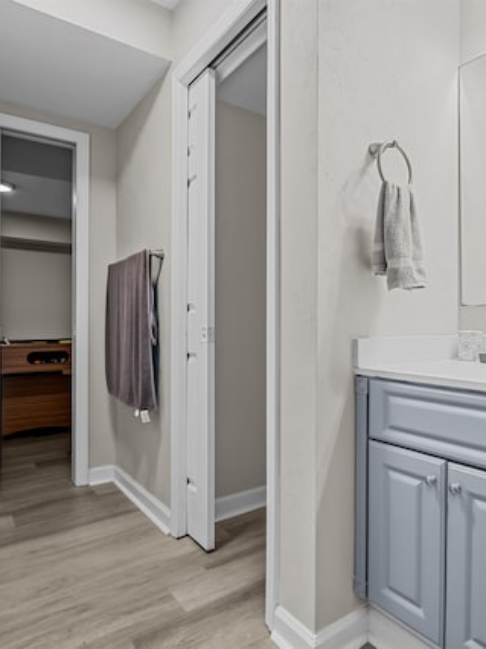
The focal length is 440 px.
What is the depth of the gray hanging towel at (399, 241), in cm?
134.7
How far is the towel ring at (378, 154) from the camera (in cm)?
142.2
